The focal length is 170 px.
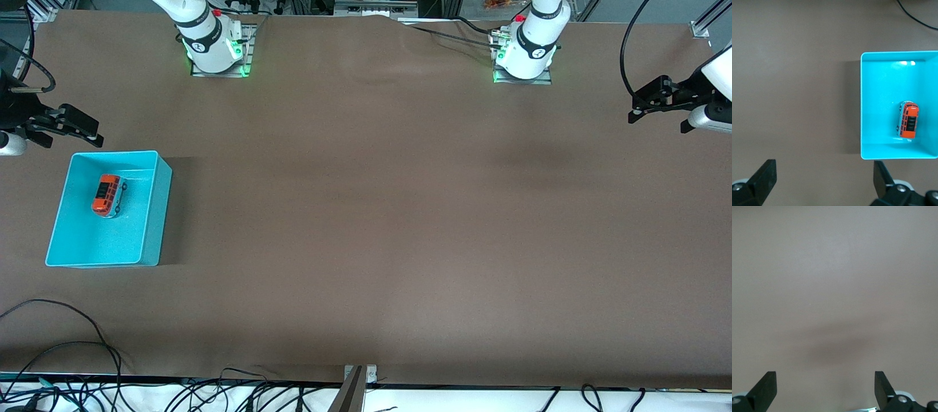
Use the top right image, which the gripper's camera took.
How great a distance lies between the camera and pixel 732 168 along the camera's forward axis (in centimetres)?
63.9

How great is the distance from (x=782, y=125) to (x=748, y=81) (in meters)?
0.196

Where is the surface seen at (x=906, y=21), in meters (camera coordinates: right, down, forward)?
(0.238, -0.271, 0.543)

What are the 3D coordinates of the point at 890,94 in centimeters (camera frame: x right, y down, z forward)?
(19.3, -3.1, 57.8)

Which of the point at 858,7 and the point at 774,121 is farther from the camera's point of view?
the point at 774,121

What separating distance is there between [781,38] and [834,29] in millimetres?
182

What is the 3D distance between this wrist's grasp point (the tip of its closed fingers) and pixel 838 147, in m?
0.460

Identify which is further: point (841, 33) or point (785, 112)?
point (785, 112)

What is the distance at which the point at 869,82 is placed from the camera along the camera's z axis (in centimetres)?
57.5

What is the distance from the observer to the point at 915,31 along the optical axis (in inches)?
21.51

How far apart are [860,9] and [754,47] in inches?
14.98

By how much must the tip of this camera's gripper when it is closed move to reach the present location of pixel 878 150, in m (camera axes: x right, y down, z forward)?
(0.155, 0.098, 0.392)

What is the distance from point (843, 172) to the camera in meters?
0.623

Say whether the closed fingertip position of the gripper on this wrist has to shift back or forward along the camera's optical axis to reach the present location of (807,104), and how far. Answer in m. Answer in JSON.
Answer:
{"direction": "forward", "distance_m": 0.430}

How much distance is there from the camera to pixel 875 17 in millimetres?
546

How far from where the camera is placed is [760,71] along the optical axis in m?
0.585

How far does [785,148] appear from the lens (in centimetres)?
61.9

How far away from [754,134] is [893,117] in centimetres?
51.4

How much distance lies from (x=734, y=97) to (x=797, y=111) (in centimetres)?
23.3

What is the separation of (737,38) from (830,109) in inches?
15.93

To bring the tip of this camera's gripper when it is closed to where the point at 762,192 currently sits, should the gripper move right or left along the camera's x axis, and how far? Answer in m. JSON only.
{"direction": "left", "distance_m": 0.046}

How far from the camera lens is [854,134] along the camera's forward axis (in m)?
0.603

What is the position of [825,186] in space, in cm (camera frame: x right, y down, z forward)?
(-3.9, 32.3, 63.4)

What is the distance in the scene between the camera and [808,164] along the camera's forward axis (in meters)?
0.624
